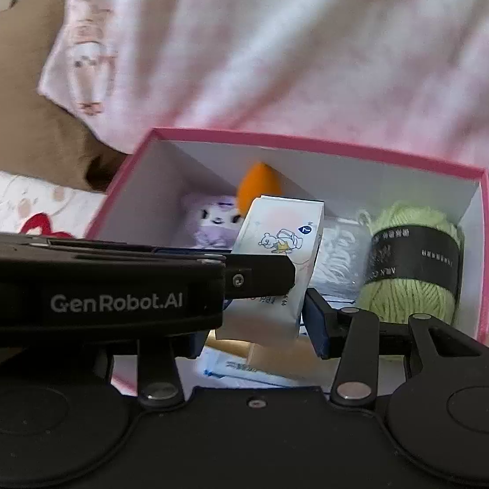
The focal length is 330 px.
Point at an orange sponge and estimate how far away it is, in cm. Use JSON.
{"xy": [261, 180], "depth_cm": 26.9}
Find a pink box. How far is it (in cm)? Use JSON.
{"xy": [176, 162], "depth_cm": 31.5}
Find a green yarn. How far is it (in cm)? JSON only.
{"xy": [393, 299], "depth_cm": 19.9}
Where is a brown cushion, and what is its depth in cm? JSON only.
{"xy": [19, 132], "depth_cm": 42.3}
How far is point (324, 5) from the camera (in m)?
0.187
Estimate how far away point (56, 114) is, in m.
0.372
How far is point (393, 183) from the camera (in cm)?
23.1
